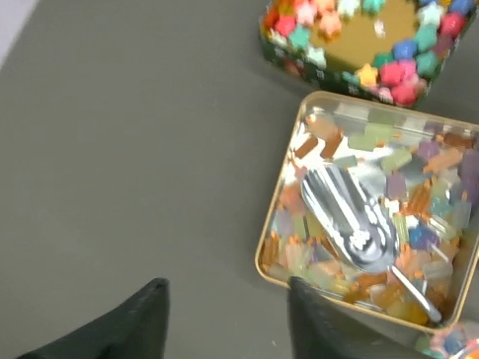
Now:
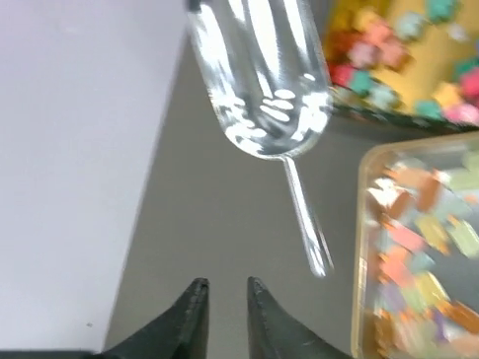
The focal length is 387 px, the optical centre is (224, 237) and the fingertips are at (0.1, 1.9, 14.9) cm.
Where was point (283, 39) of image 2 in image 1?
out of view
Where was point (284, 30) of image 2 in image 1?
out of view
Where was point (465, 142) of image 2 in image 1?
[369, 112]
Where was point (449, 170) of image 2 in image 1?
[352, 131]
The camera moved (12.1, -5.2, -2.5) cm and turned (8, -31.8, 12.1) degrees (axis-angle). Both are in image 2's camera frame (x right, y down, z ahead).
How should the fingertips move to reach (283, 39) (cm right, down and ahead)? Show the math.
Match in image 1: out of view, so can't triangulate
Estimated depth: about 19.0 cm
Right of the camera = (x - centre x) * depth / focal length = (283 - 224) * 19.0 / 387 = 2.9 cm
Down from the camera = (y - centre y) * depth / focal length = (39 - 237) * 19.0 / 387 = -9.7 cm
Offset = (right, down, depth) - fingertips = (2.9, -9.7, 19.0) - (0.1, 1.9, 14.9) = (2.8, -11.6, 4.1) cm
If I closed now, would that point be between the fingertips? no
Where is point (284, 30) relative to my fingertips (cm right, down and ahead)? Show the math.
Match in image 1: out of view, so can't triangulate
Estimated depth: about 18.9 cm
Right of the camera = (x - centre x) * depth / focal length = (284 - 224) * 18.9 / 387 = 2.9 cm
Down from the camera = (y - centre y) * depth / focal length = (30 - 237) * 18.9 / 387 = -10.1 cm
Offset = (right, down, depth) - fingertips = (2.9, -10.1, 18.9) - (0.1, 1.9, 14.9) = (2.8, -12.0, 4.0) cm
If I closed now, would that point be between the fingertips? no
